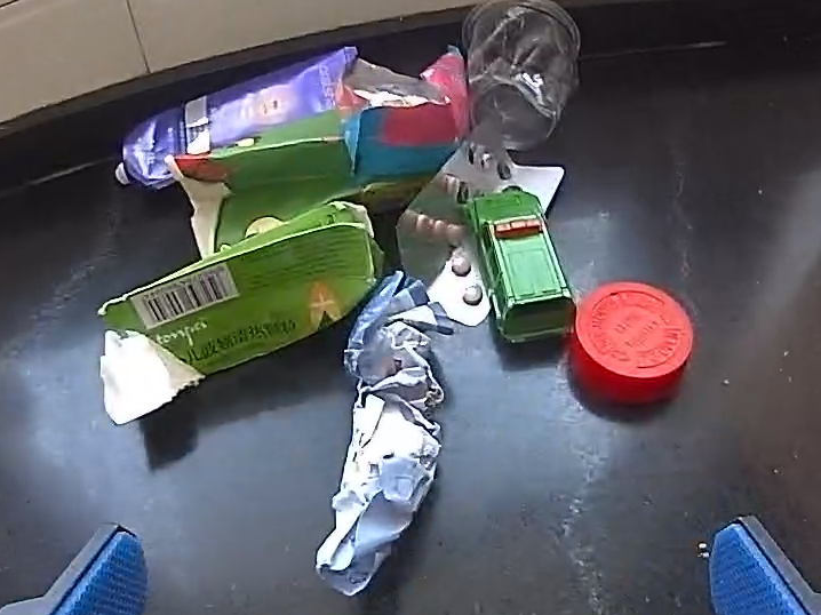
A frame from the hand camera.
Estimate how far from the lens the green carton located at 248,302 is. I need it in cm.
Depth: 27.7 centimetres.
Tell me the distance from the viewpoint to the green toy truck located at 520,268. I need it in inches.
Around 11.2 inches.
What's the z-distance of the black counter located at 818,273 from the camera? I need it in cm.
Close to 30.9 centimetres.
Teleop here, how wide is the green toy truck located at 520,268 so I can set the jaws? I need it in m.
Best guess: 0.033 metres.
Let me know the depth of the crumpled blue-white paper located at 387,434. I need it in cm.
Maybe 23.7 centimetres.
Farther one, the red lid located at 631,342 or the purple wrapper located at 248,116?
The farther one is the purple wrapper.
